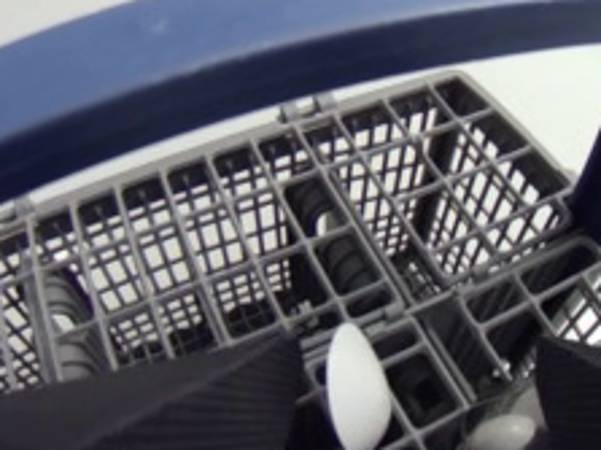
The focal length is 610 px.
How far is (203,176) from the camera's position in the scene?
0.594 feet

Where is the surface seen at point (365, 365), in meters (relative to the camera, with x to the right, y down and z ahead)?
(0.012, 0.028, 0.119)

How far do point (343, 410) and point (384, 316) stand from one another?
39mm

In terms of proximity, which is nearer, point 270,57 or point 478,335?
point 270,57

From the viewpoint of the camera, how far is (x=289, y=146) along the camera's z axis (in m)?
0.19

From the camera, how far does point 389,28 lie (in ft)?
0.21

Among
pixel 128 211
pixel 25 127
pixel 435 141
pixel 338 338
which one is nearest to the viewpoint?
pixel 25 127

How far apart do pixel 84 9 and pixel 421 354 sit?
1.281 ft

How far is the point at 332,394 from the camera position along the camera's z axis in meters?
0.11

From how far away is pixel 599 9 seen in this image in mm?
73

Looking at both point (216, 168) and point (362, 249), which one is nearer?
point (362, 249)

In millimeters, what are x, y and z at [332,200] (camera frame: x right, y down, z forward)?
(9, -7, 175)

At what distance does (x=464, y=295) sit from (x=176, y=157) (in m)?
0.09

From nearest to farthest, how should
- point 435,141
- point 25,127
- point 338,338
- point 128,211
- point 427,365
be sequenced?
1. point 25,127
2. point 338,338
3. point 427,365
4. point 128,211
5. point 435,141

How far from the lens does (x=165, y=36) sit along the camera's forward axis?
0.197 ft

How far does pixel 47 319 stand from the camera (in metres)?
0.15

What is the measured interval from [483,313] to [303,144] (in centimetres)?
7.3

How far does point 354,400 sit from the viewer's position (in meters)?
0.12

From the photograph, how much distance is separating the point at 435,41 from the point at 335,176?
4.41 inches

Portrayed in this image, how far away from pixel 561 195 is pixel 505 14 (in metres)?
0.11

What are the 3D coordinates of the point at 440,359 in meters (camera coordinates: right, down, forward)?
(0.033, 0.033, 0.142)

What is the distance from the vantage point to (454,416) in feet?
0.44

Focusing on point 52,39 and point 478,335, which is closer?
point 52,39
